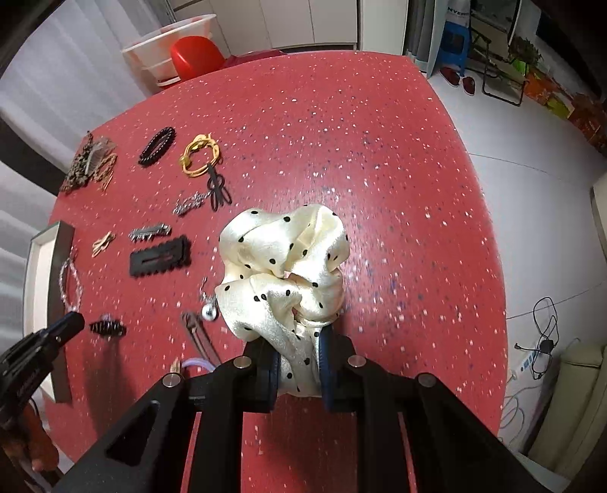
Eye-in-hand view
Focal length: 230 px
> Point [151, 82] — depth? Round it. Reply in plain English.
From where the picture was taken, point [151, 82] is about 75 centimeters away.
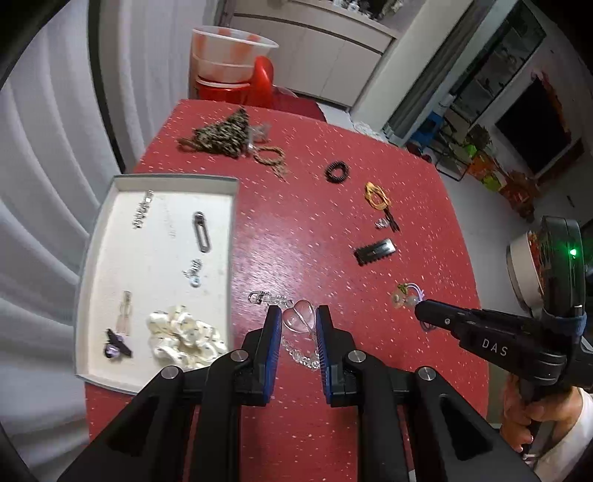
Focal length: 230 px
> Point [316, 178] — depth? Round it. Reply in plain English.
From where the picture was taken, point [316, 178] is about 41 centimeters away.
